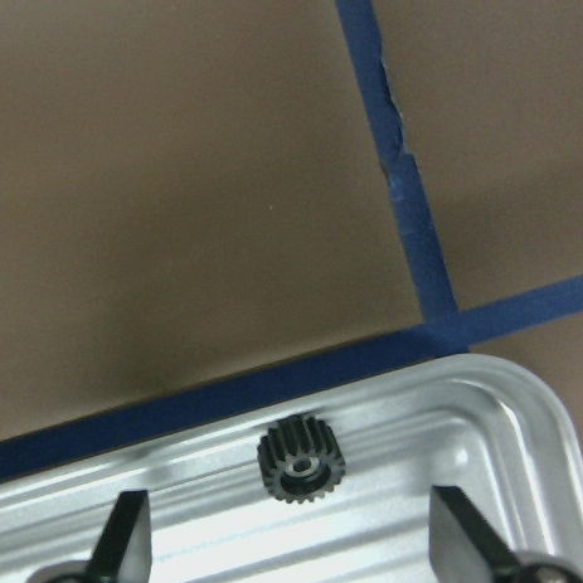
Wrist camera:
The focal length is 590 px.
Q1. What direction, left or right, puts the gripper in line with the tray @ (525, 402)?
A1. It's right for the tray @ (525, 402).

